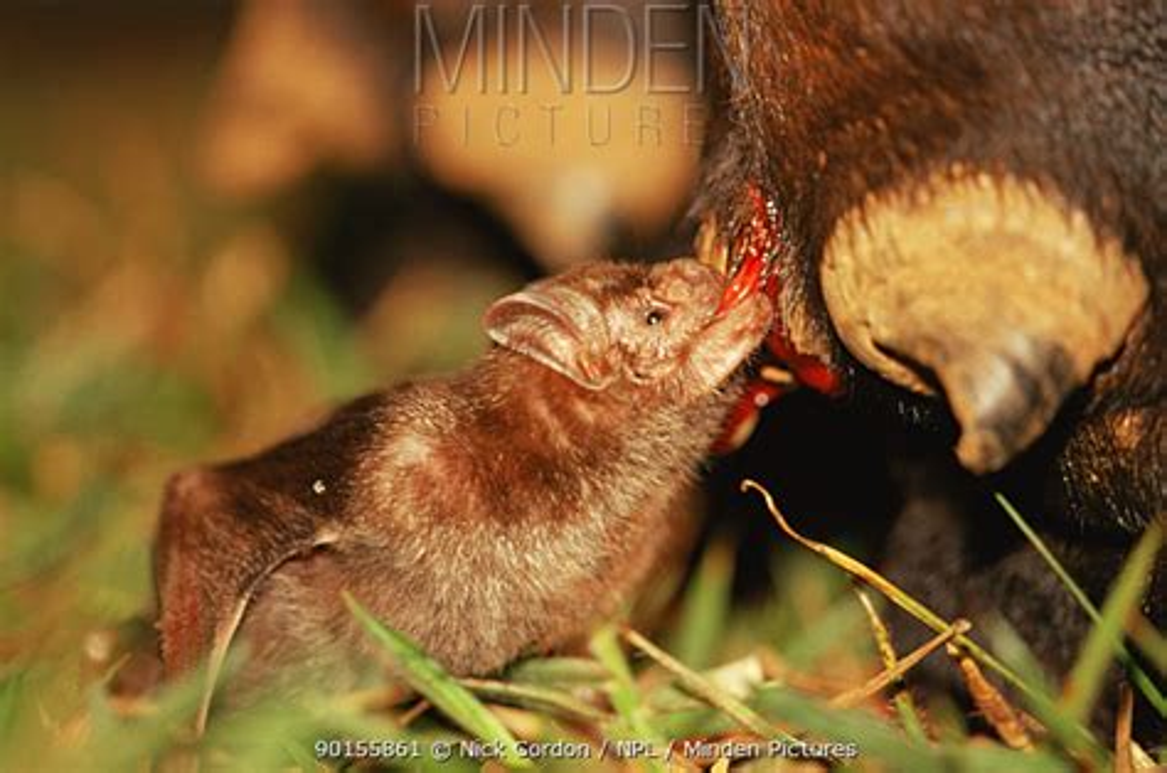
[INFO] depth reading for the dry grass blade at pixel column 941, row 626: 339 mm
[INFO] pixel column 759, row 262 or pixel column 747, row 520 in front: pixel column 759, row 262
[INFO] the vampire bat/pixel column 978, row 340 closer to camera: pixel column 978, row 340
